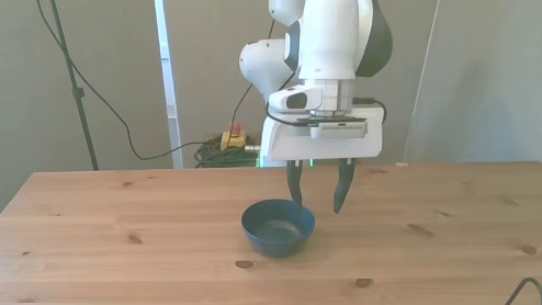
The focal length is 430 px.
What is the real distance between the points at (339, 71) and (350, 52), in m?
0.03
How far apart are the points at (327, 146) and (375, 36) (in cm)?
19.7
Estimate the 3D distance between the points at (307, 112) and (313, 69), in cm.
6.3
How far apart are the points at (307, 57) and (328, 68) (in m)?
0.04
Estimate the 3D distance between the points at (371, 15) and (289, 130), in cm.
25.0
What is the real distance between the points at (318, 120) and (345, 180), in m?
0.12
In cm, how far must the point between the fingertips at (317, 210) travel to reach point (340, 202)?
4.0
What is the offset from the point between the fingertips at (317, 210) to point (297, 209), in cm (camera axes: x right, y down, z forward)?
-3.7, -0.2, -1.8
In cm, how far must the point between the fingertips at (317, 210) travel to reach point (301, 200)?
4.3
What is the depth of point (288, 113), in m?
0.66
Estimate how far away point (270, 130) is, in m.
0.67
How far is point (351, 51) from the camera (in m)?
0.63
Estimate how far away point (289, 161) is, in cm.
70.1
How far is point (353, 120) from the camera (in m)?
0.69
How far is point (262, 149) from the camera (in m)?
0.69
